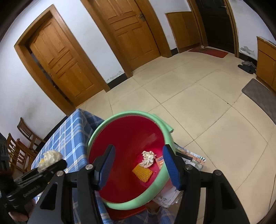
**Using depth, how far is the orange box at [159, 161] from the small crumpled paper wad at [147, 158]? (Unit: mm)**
about 60 millimetres

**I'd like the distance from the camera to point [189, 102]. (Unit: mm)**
about 897 millimetres

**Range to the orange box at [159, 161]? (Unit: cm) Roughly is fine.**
about 37 centimetres

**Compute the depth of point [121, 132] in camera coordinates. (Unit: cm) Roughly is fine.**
about 33 centimetres

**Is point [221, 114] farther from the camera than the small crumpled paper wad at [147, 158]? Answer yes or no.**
yes

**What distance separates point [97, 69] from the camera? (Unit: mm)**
about 1460 millimetres

